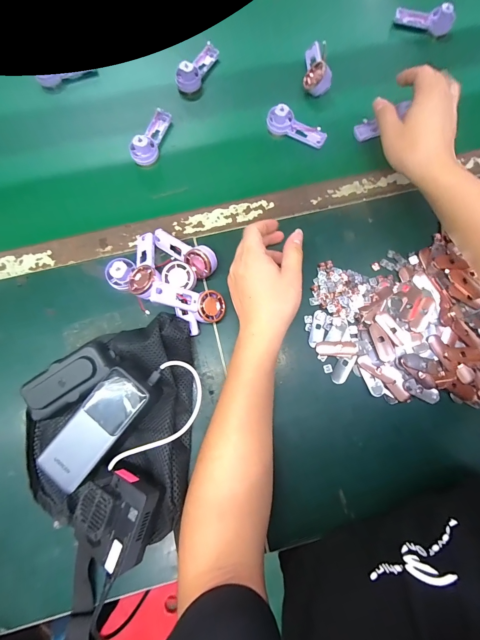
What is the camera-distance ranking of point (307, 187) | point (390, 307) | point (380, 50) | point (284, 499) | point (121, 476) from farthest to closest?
point (380, 50) → point (307, 187) → point (390, 307) → point (284, 499) → point (121, 476)

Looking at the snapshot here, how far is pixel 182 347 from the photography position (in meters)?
0.354

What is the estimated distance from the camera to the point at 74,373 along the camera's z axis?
32.7cm

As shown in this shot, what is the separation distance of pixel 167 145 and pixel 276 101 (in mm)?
188

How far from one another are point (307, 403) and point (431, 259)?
0.260 m

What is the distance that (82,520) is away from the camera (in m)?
0.294

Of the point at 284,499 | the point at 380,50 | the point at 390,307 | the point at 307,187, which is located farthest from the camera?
the point at 380,50

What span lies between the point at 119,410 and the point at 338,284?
310mm

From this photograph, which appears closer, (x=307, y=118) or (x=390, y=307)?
(x=390, y=307)

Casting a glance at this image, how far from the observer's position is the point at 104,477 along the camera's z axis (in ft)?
1.017

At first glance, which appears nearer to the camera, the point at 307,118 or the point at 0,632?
the point at 0,632

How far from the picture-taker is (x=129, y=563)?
288 mm

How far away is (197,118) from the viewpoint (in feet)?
1.530

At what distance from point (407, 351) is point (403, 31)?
21.80 inches

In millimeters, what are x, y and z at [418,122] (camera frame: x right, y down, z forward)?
(209, -232, 344)

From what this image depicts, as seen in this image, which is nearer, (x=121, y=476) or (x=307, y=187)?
(x=121, y=476)

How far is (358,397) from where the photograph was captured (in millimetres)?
371

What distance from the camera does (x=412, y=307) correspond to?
1.265ft

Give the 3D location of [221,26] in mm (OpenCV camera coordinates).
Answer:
(-33, -518, 516)

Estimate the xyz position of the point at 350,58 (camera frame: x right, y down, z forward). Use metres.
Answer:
(0.205, -0.486, 0.543)

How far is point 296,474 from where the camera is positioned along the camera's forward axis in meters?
0.360

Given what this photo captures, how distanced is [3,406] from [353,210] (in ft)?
1.756

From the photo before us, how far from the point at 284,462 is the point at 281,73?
1.947ft
